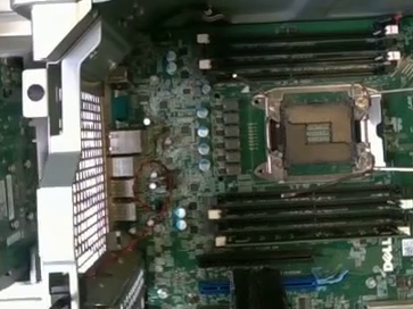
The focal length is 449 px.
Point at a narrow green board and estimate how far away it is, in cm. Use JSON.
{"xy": [0, 176], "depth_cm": 30.6}
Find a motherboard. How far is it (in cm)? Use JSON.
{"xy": [309, 142], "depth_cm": 35.7}
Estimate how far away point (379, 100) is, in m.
0.35
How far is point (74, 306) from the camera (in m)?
0.21
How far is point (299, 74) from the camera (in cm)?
36.0
